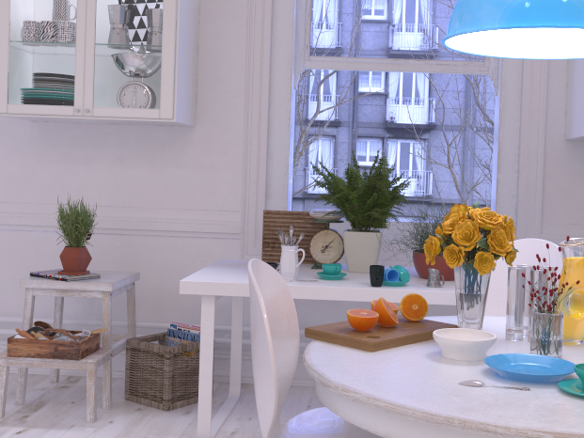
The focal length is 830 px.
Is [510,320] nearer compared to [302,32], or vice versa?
[510,320]

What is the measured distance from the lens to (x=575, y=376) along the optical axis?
1737 mm

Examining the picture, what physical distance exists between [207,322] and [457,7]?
61.5 inches

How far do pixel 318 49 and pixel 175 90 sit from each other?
2.76 feet

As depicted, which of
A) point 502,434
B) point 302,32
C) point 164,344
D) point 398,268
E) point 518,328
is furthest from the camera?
point 302,32

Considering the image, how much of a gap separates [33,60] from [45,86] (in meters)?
0.12

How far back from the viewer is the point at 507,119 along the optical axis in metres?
3.98

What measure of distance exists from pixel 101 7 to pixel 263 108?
880 millimetres

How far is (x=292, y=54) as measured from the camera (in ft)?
13.4

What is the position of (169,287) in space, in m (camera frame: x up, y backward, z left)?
(-0.33, -4.18, 0.60)

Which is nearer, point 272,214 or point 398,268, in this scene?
point 398,268

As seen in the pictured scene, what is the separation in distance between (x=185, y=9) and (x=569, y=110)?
72.7 inches

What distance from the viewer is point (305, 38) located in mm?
4174

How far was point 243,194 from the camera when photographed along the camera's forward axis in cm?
409

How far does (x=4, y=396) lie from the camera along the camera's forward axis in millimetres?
3492

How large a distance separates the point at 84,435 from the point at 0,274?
51.3 inches

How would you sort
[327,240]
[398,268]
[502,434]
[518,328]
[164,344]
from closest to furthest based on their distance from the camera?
[502,434] < [518,328] < [398,268] < [327,240] < [164,344]

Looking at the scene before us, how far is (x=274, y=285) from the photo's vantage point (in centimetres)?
199

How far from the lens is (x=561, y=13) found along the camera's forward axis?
196 centimetres

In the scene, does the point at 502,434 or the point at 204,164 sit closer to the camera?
the point at 502,434

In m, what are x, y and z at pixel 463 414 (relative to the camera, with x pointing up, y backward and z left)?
(-0.34, -1.45, -0.30)

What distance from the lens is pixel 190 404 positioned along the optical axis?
3716mm

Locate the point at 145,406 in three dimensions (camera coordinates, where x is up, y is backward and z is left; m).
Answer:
(-0.81, -3.68, 0.63)
